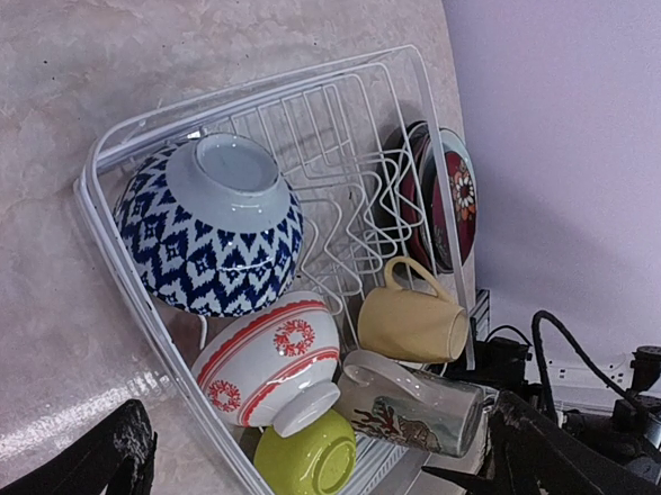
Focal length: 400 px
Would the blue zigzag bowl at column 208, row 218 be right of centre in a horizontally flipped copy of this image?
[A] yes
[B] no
[A]

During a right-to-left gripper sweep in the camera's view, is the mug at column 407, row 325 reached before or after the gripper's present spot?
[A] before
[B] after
[A]

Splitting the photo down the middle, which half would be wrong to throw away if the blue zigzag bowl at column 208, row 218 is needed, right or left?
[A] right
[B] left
[B]

